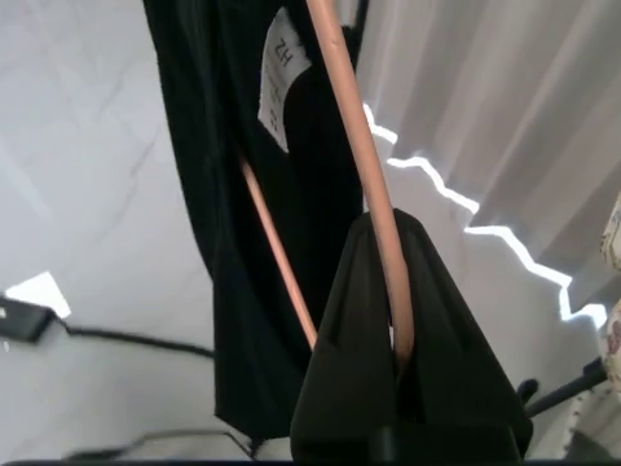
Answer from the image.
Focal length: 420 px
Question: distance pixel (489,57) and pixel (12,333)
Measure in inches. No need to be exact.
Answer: approx 58 in

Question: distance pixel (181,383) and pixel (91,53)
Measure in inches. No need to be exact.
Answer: approx 57 in

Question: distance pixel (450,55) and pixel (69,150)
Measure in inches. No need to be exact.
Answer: approx 52 in

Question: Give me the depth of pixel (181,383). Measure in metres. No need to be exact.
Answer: Somewhere near 1.09 m.

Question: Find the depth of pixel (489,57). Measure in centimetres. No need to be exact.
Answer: 117 cm or so.

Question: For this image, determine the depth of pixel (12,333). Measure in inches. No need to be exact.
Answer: About 43 in.

